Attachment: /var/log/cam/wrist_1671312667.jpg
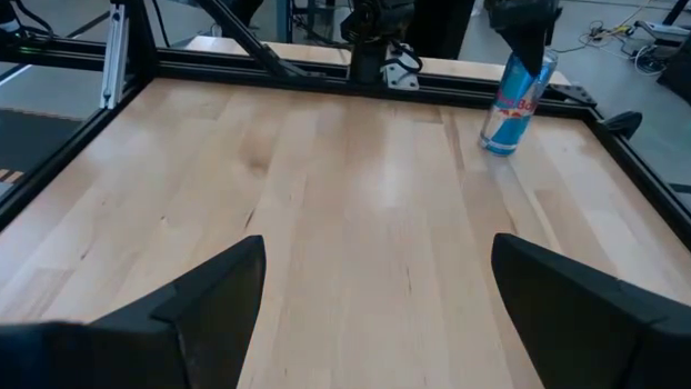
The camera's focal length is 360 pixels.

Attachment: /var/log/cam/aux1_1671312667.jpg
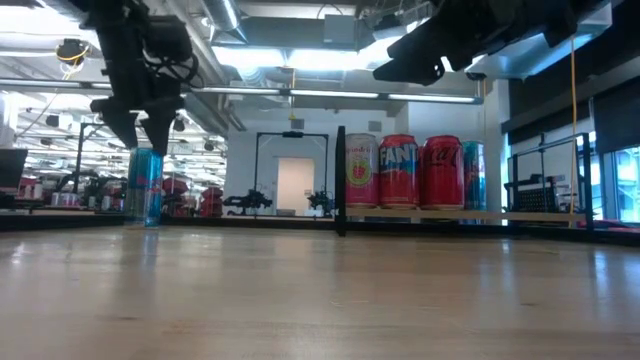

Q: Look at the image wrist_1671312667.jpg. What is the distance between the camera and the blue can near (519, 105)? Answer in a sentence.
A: The z-distance from the camera to the blue can near (519, 105) is 17.6 inches.
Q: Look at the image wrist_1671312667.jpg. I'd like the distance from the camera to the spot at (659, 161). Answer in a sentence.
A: Looking through the camera, the spot at (659, 161) is about 79.9 inches away.
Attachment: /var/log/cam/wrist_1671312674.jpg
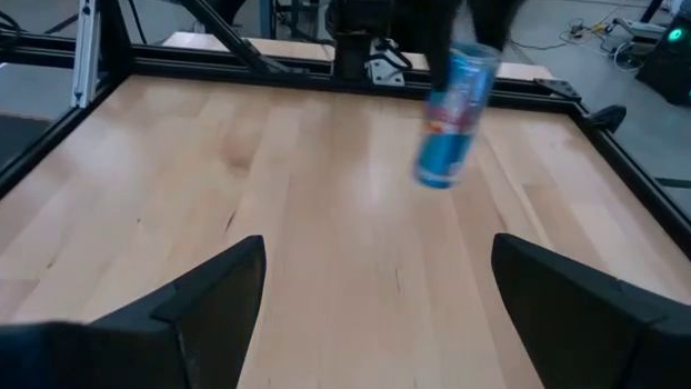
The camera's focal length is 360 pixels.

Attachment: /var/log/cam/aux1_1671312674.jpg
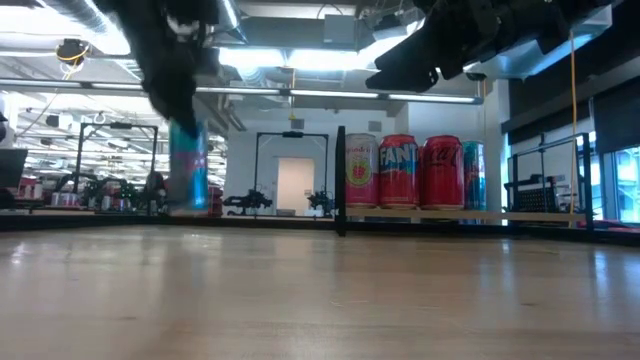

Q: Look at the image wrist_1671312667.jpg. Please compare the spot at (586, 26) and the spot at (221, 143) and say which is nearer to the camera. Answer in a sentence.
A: For the spot at (586, 26) versus the spot at (221, 143), closer to the camera is the spot at (221, 143).
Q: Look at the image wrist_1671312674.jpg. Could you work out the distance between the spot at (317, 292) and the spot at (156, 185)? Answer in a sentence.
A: The distance from the spot at (317, 292) to the spot at (156, 185) is 8.6 inches.
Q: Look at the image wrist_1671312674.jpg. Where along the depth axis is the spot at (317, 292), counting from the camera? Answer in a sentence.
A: In camera coordinates, the spot at (317, 292) has a depth of 12.3 inches.
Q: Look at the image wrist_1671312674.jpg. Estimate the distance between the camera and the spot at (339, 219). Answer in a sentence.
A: The spot at (339, 219) appears at a camera distance of 14.8 inches.
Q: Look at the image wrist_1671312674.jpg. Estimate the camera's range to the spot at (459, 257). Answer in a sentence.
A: The spot at (459, 257) lies at roughly 14.0 inches from the camera.
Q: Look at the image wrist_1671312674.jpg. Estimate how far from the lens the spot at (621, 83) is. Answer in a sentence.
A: Along the camera's viewing axis, the spot at (621, 83) is 110.4 inches out.
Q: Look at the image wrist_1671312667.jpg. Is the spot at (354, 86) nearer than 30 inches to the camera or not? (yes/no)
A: yes
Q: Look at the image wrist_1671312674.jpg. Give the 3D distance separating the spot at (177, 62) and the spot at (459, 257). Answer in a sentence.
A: The distance of the spot at (177, 62) from the spot at (459, 257) is about 20.0 inches.
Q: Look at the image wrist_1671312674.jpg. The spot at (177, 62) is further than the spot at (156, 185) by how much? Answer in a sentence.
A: Seen from the camera, the spot at (177, 62) lies further off than the spot at (156, 185) by about 6.9 inches.
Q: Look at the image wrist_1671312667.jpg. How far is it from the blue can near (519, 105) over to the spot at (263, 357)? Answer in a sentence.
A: The direct distance between the blue can near (519, 105) and the spot at (263, 357) works out to 15.9 inches.
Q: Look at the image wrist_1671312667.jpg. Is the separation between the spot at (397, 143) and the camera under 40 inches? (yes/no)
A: yes
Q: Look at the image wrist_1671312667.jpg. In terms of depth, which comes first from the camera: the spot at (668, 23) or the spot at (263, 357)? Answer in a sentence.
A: In the comparison between the spot at (668, 23) and the spot at (263, 357), the closer to the camera is the spot at (263, 357).
